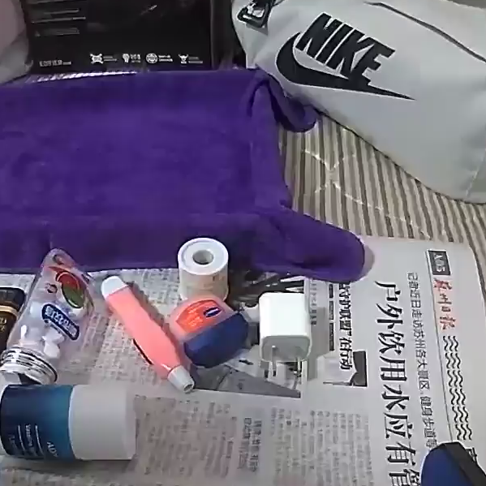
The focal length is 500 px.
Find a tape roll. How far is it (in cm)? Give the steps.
Pixel: (201, 259)
Endpoints: (203, 238), (204, 294)
Span in the image = sqrt((204 - 203)^2 + (294 - 238)^2) = 56 px
Actual span: about 3.3 cm
Depth = focal length * actual span / span in the image = 500 * 3.3 / 56 = 29.5 cm
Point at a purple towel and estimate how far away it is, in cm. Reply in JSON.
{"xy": [111, 171], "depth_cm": 37.5}
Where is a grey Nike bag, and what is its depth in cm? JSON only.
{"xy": [432, 36], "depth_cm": 29.4}
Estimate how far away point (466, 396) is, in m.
0.244
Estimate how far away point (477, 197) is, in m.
0.347
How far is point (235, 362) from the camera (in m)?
0.269
